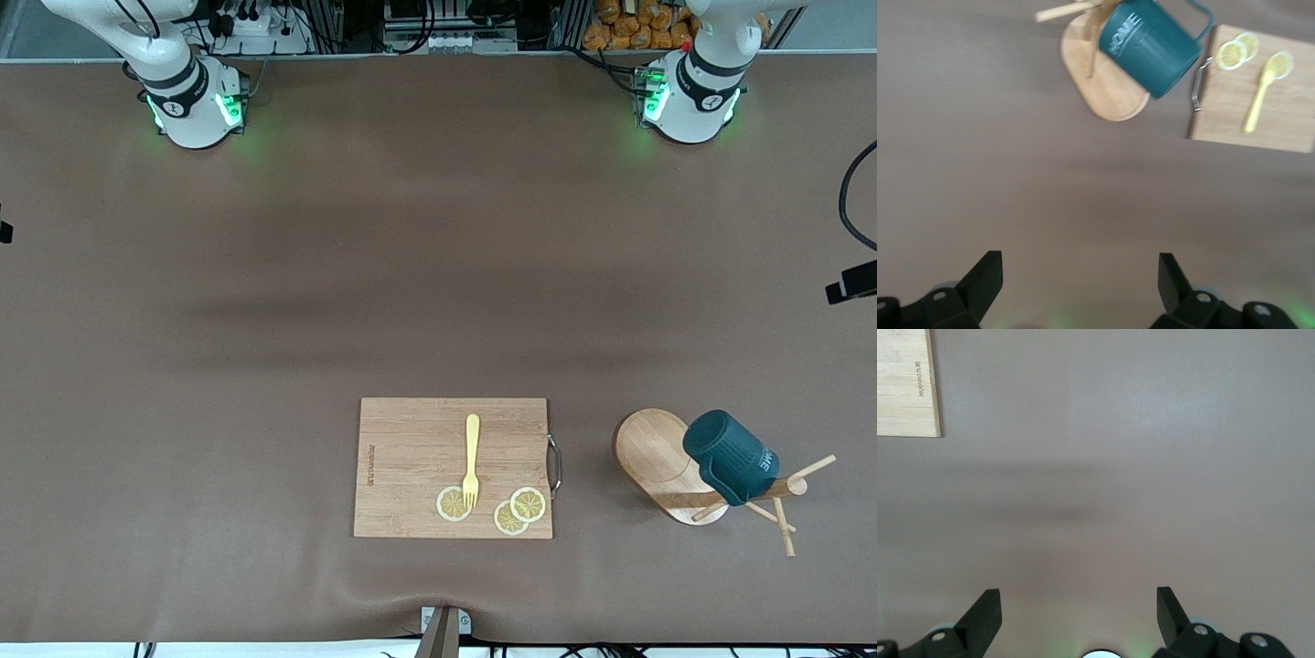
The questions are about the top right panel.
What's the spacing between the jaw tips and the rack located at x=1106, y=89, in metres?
0.442 metres.
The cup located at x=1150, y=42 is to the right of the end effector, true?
Yes.
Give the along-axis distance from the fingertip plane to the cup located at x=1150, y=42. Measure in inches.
5.2 inches.
